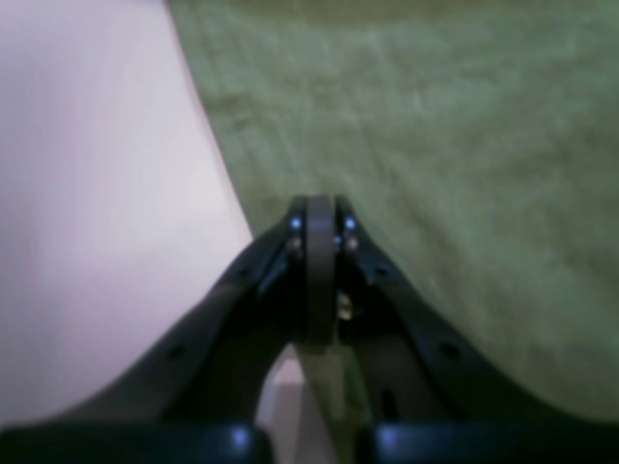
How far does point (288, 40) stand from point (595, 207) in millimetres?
122

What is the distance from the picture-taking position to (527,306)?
10.3 centimetres

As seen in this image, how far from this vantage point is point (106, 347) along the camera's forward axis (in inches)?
5.01

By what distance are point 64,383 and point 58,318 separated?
0.95 inches

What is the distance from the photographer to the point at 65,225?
5.63 inches

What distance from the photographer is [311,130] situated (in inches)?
5.05

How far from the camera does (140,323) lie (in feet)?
0.41

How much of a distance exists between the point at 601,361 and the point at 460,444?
0.09 m

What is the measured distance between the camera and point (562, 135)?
109mm

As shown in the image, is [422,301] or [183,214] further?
[183,214]

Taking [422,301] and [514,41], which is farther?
[514,41]

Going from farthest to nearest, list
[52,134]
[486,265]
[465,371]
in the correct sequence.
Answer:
[52,134]
[486,265]
[465,371]

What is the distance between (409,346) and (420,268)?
51 millimetres

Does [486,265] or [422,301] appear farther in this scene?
[486,265]

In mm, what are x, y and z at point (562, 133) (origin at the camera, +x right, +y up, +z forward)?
(80, 31, 109)

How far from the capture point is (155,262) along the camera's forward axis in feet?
0.42

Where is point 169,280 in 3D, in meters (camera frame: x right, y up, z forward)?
(-0.050, -0.017, 0.126)

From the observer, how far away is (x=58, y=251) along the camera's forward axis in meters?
0.14

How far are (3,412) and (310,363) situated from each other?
122 millimetres

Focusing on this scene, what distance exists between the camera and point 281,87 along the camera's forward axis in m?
0.13

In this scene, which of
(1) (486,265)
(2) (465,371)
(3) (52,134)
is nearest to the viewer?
(2) (465,371)

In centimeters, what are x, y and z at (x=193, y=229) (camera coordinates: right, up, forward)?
(-4.2, 0.1, 12.8)

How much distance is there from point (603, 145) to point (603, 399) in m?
0.07
